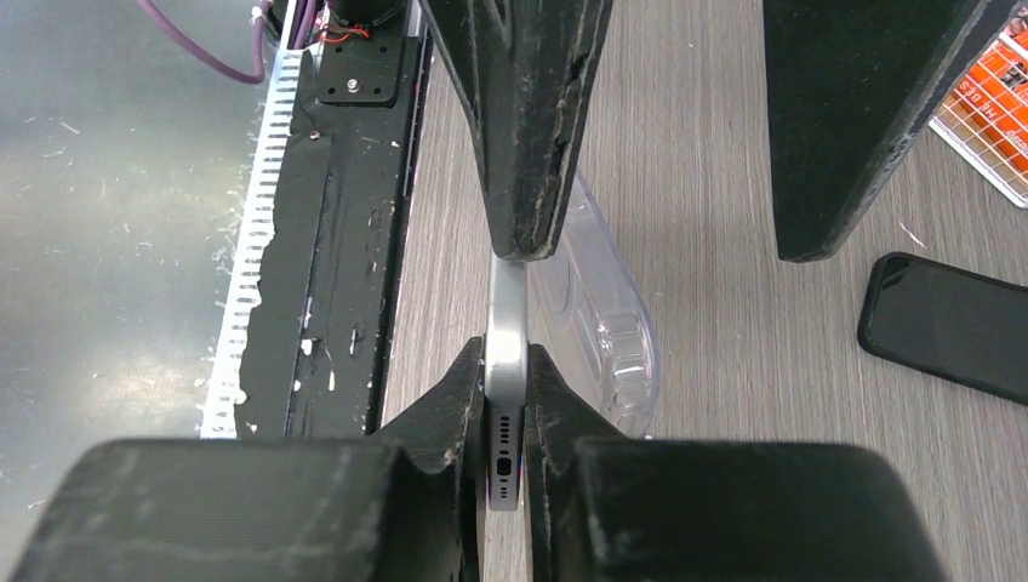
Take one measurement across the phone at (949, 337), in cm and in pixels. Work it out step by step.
Actual size ≈ 7.7 cm
Edge pixels: (938, 377), (968, 271)
Size in pixels = √((968 − 938)² + (377 − 271)²) = 110 px
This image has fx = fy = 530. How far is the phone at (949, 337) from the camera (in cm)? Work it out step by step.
Distance = focal length × actual size ÷ size in pixels = 530 × 7.7 ÷ 110 = 37.1 cm
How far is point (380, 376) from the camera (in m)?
0.394
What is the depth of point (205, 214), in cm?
43.1
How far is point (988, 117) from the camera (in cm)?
36.5
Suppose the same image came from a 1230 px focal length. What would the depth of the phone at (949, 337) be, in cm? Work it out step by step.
Distance = focal length × actual size ÷ size in pixels = 1230 × 7.7 ÷ 110 = 86.1 cm
